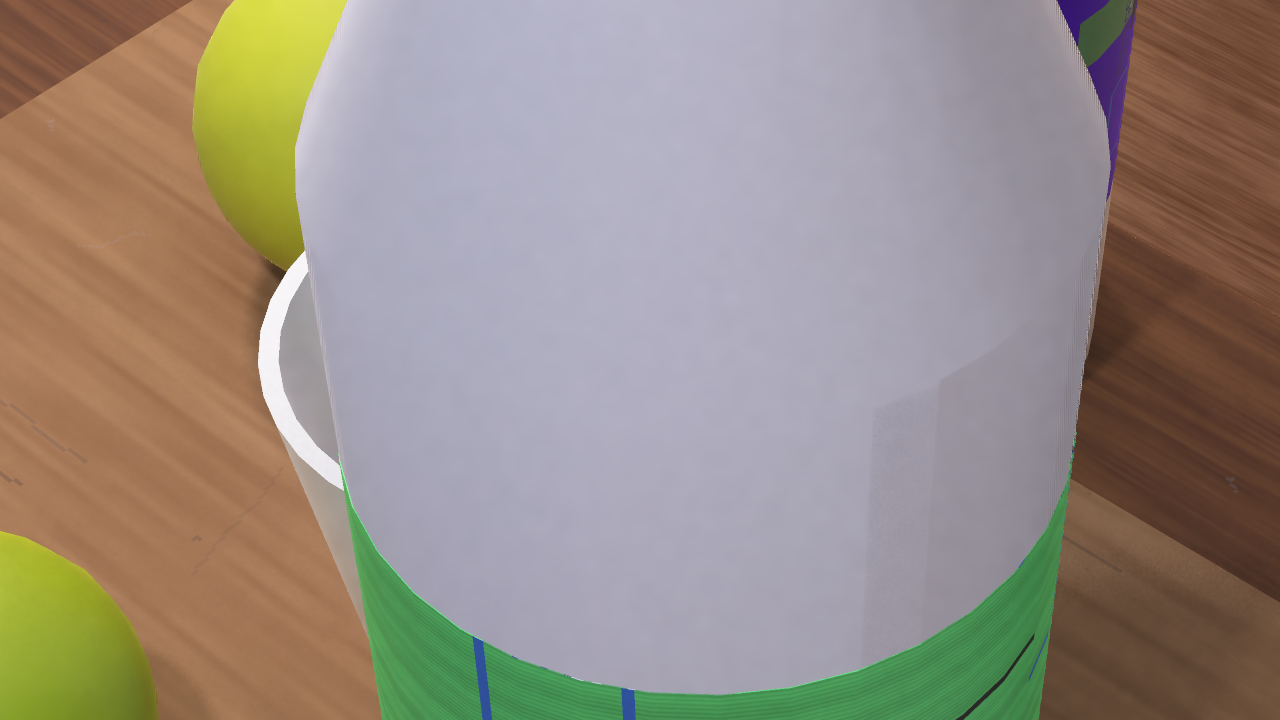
### Taking depth into account, what's the distance between the surface at 1055,412 and the surface at 456,675?
2.5 in

### Along the viewing direction, how far away is the surface at 608,651?
9.4 in

### Give me the depth of the surface at 1055,412.
9.5 in

